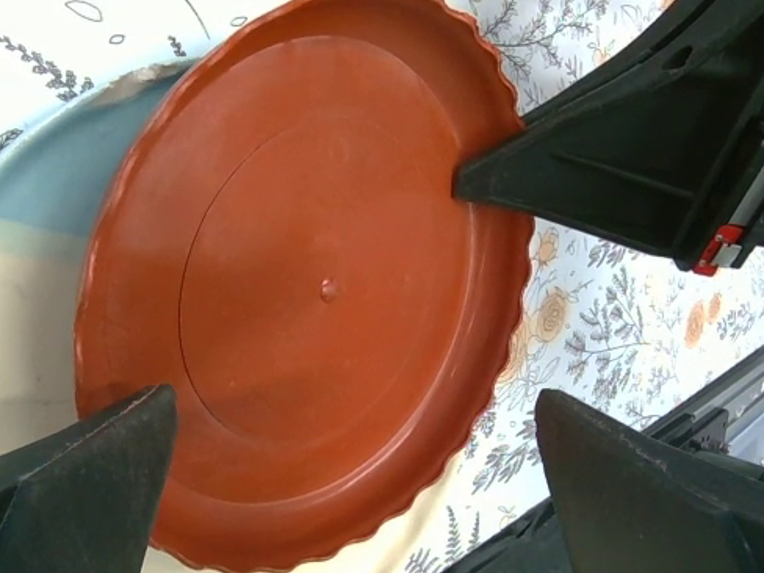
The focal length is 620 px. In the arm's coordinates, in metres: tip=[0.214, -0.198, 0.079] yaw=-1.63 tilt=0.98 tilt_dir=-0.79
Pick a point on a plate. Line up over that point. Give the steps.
Plate: pixel (290, 268)
Going straight down, the gripper lands at: (248, 365)
Error right in the picture ≈ 0.014 m
Error up in the picture ≈ 0.027 m
Picture right, in the arm's axes = (cos(yaw), sin(yaw)) = (cos(-1.63), sin(-1.63)) = (-0.059, -0.998)
Picture up, in the arm's axes = (-sin(yaw), cos(yaw)) = (0.998, -0.059)
Move = error right × picture right + error up × picture up = 0.014 × (-0.059, -0.998) + 0.027 × (0.998, -0.059) = (0.026, -0.016) m
Target = tip + move = (0.214, -0.198) + (0.026, -0.016) = (0.240, -0.214) m
Distance to move = √(0.026² + (-0.016)²) = 0.031 m
Lined up already (within 0.02 m)? 0.031 ≥ 0.02, so no
